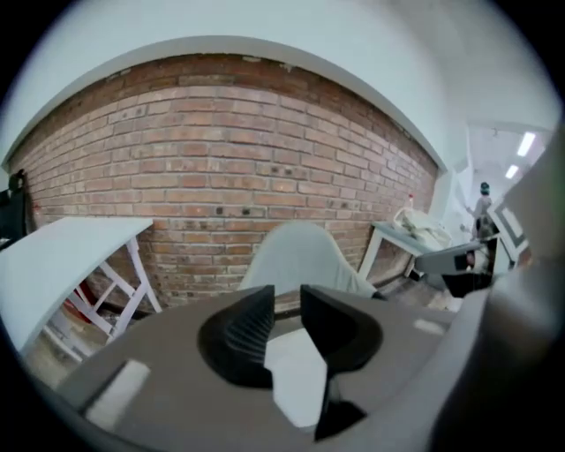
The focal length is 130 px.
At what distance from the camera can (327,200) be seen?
2.098 ft

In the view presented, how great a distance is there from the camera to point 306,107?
1.511ft

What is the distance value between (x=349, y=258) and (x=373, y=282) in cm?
61.9

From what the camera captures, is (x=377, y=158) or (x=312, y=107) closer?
(x=312, y=107)

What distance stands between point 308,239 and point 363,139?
61.9 cm

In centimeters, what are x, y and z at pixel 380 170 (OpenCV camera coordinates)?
(59.2, -31.9, 68.3)

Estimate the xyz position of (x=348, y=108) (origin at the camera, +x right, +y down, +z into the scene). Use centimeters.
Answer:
(32.2, -57.3, 50.2)

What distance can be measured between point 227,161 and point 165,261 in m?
0.547

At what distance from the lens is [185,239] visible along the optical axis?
1.647 feet

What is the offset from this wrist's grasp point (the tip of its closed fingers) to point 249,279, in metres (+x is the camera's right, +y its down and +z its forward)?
(-0.109, 0.114, 0.256)

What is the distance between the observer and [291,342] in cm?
35.6

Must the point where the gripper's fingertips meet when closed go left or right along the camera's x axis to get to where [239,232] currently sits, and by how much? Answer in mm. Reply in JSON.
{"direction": "left", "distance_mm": 201}

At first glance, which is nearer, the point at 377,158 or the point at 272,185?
the point at 272,185

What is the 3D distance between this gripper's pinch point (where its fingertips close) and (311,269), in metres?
0.409

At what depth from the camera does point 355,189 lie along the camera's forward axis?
2.195ft

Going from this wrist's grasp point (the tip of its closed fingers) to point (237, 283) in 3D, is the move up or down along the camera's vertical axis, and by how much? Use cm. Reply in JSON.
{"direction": "down", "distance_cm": 27.3}

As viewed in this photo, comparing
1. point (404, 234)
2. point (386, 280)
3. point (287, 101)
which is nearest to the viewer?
point (287, 101)

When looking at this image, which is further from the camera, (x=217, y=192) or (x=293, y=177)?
(x=293, y=177)

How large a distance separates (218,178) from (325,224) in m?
0.548

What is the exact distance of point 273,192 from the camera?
21.65 inches

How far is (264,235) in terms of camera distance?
602 millimetres

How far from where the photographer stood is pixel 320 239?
0.477 meters

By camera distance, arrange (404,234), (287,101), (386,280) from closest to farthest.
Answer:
(287,101) < (404,234) < (386,280)

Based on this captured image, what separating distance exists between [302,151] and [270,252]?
433 mm

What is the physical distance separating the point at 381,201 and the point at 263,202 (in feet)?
2.542

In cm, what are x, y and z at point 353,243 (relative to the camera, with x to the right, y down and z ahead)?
(45.5, 13.4, 80.3)

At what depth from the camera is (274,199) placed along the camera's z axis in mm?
561
